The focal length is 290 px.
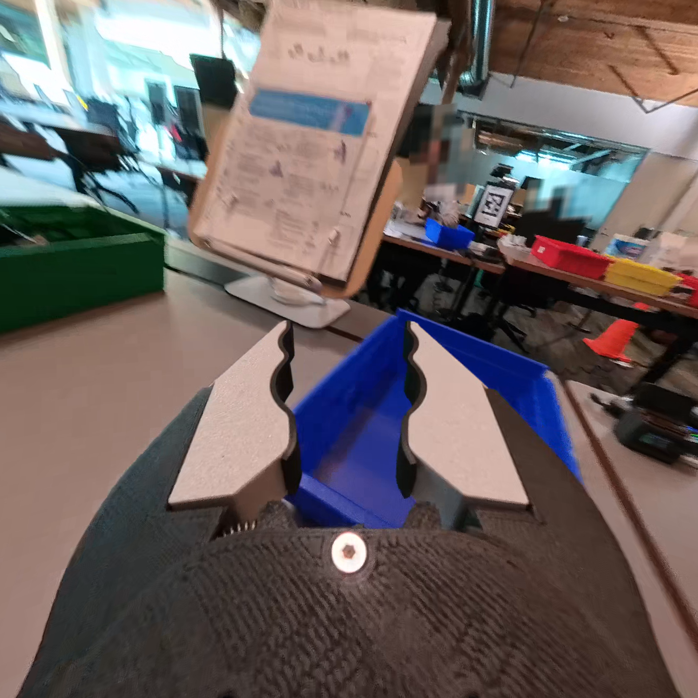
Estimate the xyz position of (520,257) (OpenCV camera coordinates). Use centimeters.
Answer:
(92.1, -49.4, 157.7)

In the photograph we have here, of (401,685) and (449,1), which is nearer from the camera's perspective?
(401,685)

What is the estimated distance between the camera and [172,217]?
357.8cm

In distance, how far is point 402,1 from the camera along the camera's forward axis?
4.573m

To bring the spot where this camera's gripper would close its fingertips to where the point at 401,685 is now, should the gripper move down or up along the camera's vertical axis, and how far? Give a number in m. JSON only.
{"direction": "down", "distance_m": 0.057}

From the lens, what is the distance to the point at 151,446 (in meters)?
0.072

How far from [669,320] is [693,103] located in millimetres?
6319

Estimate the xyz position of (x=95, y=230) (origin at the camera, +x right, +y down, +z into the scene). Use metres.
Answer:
(-0.481, -0.225, 0.556)

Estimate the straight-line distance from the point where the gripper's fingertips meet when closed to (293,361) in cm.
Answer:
30.7

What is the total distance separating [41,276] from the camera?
1.201 ft

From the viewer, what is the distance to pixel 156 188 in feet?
15.266

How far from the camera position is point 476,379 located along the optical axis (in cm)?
9.5

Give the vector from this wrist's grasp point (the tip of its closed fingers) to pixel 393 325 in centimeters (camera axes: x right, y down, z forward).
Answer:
(6.3, -1.9, 26.5)

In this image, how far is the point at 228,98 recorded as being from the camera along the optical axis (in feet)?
5.384

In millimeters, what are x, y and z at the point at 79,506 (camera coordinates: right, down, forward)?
(-211, 123, 229)

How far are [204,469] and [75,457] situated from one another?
293mm

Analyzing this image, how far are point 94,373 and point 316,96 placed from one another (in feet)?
1.693

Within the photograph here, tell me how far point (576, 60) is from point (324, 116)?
22.785 ft

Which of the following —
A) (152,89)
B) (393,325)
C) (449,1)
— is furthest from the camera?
(449,1)

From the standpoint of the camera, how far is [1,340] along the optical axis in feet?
1.167

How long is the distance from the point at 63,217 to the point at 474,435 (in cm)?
74.4

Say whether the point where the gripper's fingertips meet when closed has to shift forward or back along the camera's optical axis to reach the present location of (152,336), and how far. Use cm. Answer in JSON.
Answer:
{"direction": "forward", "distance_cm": 27.2}

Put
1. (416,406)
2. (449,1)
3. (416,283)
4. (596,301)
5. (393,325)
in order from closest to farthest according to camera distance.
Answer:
1. (416,406)
2. (393,325)
3. (596,301)
4. (416,283)
5. (449,1)

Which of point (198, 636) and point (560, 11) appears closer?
point (198, 636)

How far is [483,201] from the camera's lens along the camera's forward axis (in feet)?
7.624

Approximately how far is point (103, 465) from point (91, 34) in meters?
7.653
